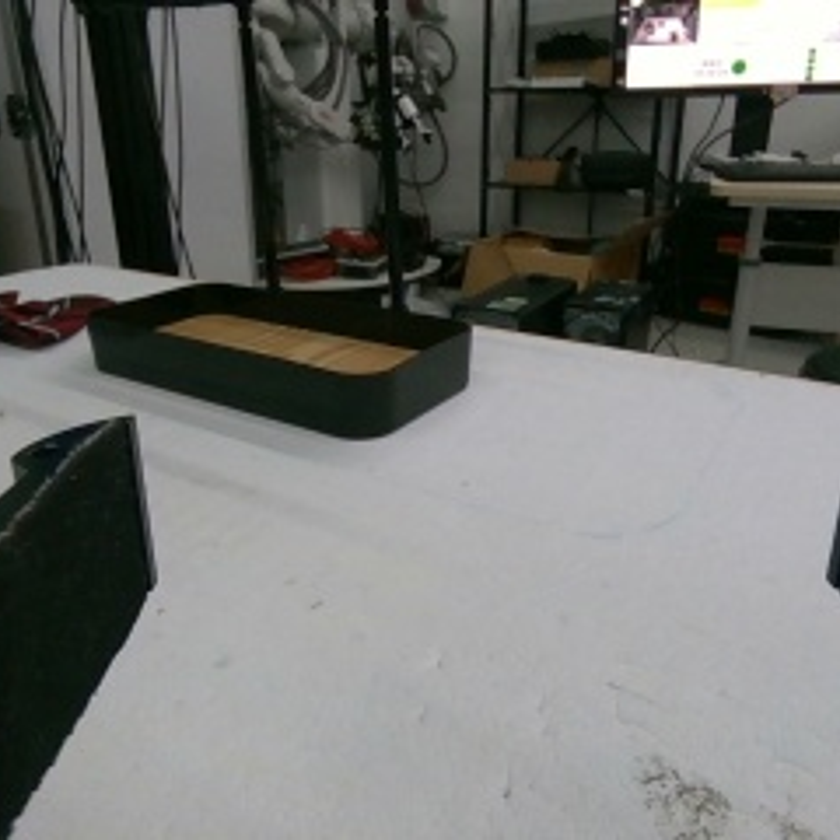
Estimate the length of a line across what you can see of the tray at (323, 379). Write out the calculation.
Actual span ≈ 19.4 cm
Edge pixels: (94, 320), (461, 391)
Span in the image = √((461 - 94)² + (391 - 320)²) = 374 px
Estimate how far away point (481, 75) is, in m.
3.005
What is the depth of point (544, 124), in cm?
312.3
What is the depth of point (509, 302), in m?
1.694
